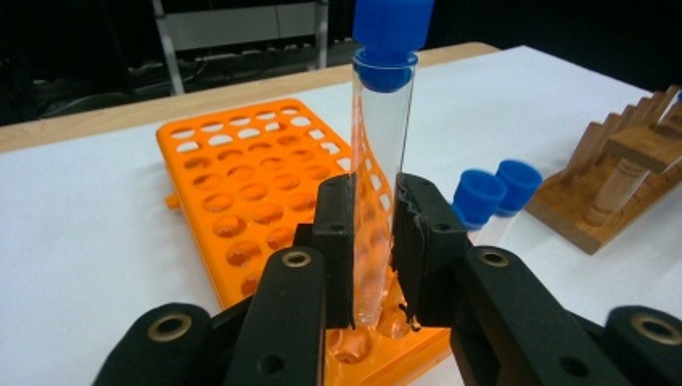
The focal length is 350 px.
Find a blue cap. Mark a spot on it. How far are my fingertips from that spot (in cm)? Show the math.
Where the fingertips would meet: pixel (371, 216), depth ~ 11.4 cm
Blue cap: pixel (481, 188), depth ~ 12.4 cm
Ahead = object depth - fingertip depth = 12.4 - 11.4 = 1.0 cm
Right of the fingertips ~ 4.0 cm
Down from the fingertips ~ -0.9 cm
Straight-line distance = sqrt(ahead**2 + right**2 + down**2) = sqrt(1.0**2 + 4.0**2 + (-0.9)**2) = 4.2 cm
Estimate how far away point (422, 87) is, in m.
0.474
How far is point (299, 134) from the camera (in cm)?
27.4
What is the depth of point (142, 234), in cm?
24.9
